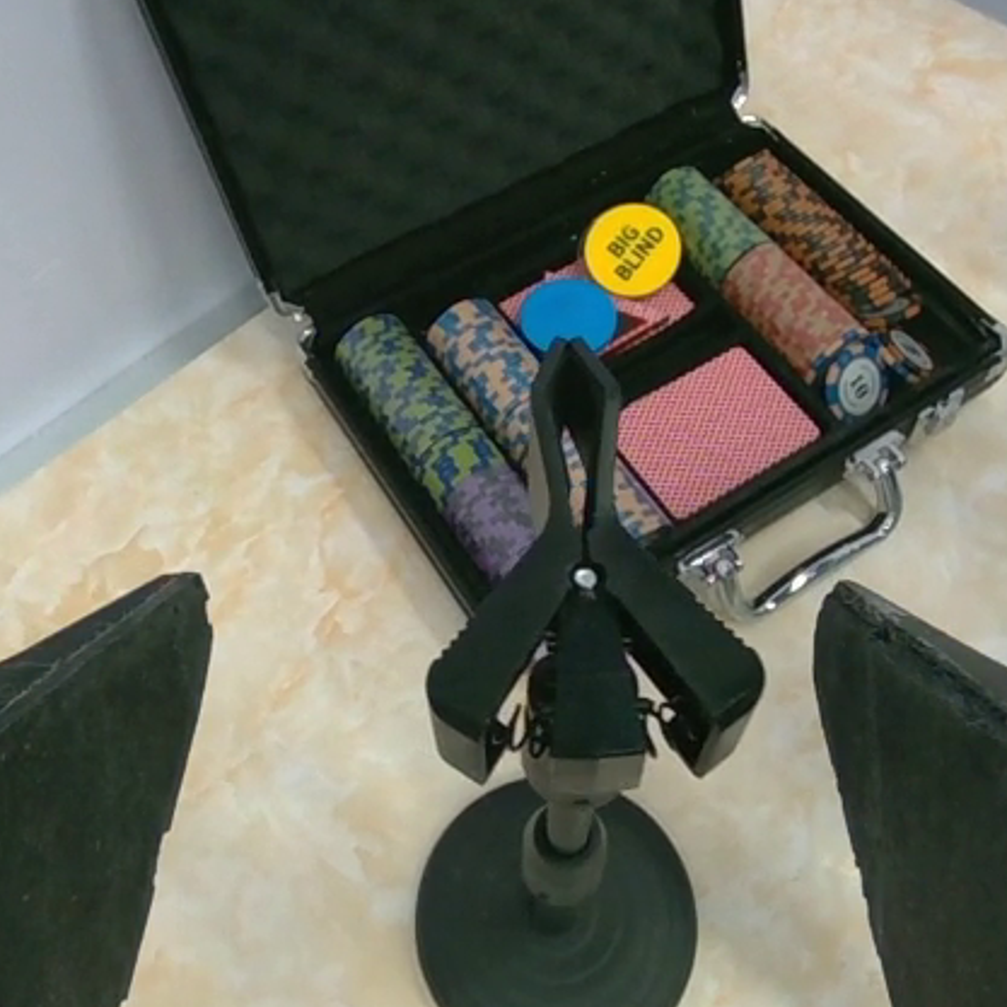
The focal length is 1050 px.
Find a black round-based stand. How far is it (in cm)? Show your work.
Pixel: (549, 979)
Edges: (416, 917), (696, 917)
Span in pixels = 696 − 416 = 280 px
Real span ≈ 10.9 cm
Distance from the camera = focal length × real span / span in pixels = 1050 × 10.9 / 280 = 40.9 cm
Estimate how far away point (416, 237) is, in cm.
54.9
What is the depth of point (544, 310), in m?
0.54
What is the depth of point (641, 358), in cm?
53.6
